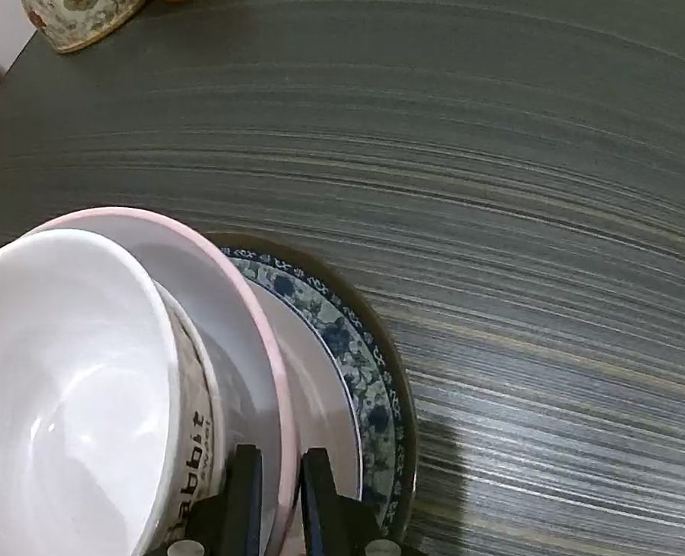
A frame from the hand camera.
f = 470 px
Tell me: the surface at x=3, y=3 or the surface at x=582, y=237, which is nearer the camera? The surface at x=582, y=237.
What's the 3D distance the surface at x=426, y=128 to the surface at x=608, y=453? 18.3 cm.
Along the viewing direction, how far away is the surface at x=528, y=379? 18.7 cm.
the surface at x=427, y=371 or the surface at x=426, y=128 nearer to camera The surface at x=427, y=371.
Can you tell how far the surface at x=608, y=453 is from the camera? 16.8 cm.
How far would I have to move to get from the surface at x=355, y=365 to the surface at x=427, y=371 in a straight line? 3.6 cm.
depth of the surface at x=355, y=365 18.2 cm.
